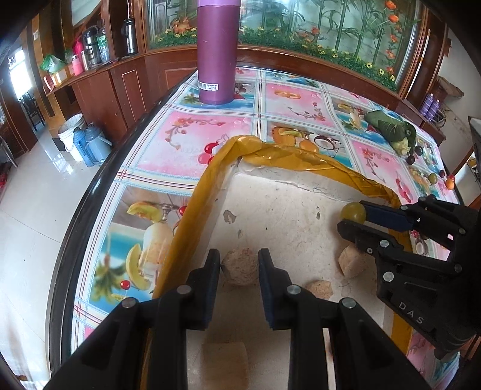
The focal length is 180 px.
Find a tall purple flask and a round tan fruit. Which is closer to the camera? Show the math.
Tall purple flask: at (216, 50), depth ≈ 19.7 cm
Round tan fruit: at (240, 266), depth ≈ 11.5 cm
Comparison: 11.5 < 19.7
Answer: round tan fruit
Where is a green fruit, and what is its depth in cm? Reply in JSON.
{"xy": [352, 211], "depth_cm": 13.4}
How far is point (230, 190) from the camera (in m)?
0.169
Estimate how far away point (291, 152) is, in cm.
15.0
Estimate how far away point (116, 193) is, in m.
0.162
